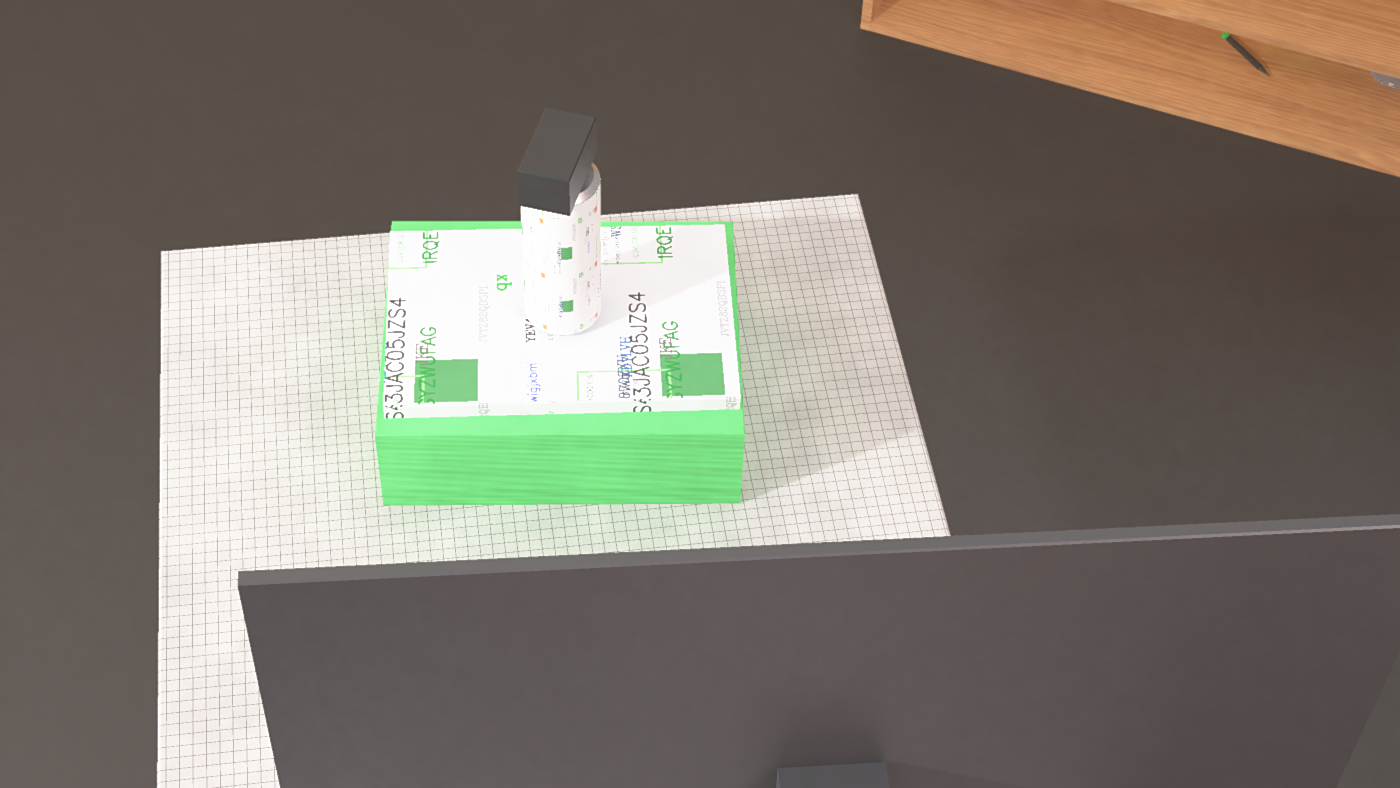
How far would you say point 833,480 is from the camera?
163.1cm

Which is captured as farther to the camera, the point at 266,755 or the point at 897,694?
the point at 266,755

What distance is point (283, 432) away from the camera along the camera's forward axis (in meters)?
1.645

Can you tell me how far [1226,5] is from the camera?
9.351 ft

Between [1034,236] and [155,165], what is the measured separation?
109.4cm

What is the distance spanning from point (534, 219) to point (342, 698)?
50.8 centimetres

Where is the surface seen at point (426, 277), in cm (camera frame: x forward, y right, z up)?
(162.3, -19.5, 8.3)

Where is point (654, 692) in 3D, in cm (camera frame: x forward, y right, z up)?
(109.2, -2.2, -14.3)

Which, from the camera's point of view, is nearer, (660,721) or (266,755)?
(660,721)

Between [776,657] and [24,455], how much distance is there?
1.659 meters

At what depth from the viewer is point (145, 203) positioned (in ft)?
9.181

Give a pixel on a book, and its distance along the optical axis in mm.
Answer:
(524, 369), 1570 mm

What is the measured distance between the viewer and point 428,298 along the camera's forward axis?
1.610 metres

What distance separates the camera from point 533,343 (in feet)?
5.202

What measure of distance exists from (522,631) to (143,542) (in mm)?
1513

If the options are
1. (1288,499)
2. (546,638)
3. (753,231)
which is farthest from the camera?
(1288,499)

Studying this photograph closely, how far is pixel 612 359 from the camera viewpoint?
1.578 meters

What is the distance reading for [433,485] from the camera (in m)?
1.588
